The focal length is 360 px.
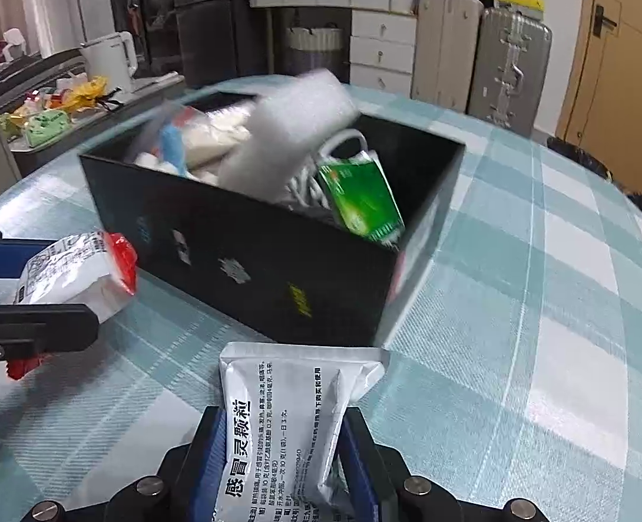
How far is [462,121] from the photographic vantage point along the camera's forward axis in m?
0.46

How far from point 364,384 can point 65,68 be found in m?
2.10

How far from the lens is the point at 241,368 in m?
0.12

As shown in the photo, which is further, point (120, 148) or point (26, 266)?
point (120, 148)

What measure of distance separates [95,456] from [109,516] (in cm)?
7.9

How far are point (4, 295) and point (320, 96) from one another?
23.1cm

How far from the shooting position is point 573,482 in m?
0.11

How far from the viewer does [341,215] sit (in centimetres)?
14.7

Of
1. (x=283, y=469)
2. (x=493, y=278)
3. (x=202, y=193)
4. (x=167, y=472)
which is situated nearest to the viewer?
(x=167, y=472)

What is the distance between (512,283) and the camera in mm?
208

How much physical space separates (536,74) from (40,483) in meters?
1.95

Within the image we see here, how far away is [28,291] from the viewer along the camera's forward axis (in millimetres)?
105

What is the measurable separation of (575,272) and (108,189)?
1.016 feet

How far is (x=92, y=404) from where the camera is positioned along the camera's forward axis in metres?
0.13

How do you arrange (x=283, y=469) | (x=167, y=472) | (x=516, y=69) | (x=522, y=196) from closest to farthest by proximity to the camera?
(x=167, y=472), (x=283, y=469), (x=522, y=196), (x=516, y=69)

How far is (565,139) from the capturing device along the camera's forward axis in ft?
5.87

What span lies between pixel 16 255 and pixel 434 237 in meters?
0.21

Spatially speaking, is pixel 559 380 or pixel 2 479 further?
pixel 559 380

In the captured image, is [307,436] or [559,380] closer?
[307,436]

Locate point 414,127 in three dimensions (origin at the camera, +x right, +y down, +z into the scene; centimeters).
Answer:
(5.2, -7.5, 18.7)

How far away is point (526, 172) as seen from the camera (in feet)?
1.16

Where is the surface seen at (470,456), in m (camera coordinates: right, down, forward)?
(0.064, 0.076, 0.124)

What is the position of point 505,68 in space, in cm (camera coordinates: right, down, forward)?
(87.7, -94.8, 138.2)
